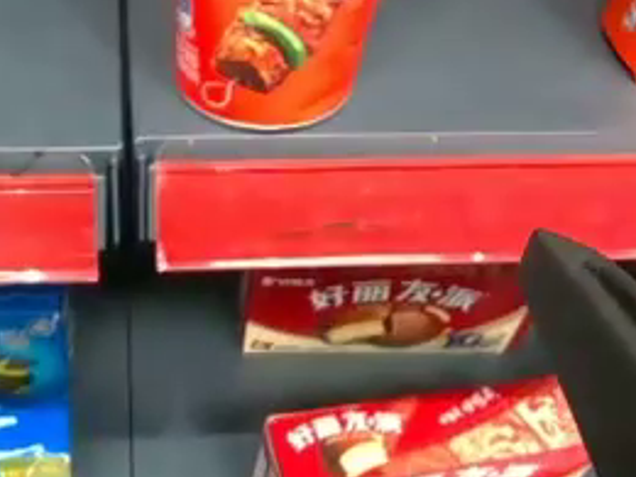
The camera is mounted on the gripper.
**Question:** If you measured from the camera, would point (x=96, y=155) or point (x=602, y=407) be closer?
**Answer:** point (x=602, y=407)

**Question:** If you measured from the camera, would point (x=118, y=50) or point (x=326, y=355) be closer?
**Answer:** point (x=118, y=50)

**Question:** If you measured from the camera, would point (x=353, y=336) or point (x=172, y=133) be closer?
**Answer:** point (x=172, y=133)

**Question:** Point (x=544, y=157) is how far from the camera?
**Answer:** 11.9 inches

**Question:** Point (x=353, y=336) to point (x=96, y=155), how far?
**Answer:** 15.5 inches

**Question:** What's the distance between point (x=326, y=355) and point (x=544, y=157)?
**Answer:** 14.5 inches

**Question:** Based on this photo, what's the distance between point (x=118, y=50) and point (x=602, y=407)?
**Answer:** 9.4 inches

